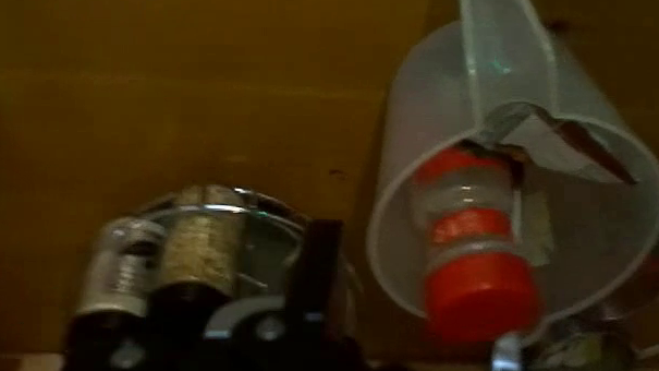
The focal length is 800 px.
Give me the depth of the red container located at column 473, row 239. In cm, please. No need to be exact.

37 centimetres

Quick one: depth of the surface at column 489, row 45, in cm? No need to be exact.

33 centimetres

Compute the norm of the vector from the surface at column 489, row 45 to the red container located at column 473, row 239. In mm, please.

92 millimetres

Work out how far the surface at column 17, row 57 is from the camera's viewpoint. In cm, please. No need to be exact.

45 centimetres

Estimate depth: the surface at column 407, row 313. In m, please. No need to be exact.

0.57 metres

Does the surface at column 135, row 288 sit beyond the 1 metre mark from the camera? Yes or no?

no

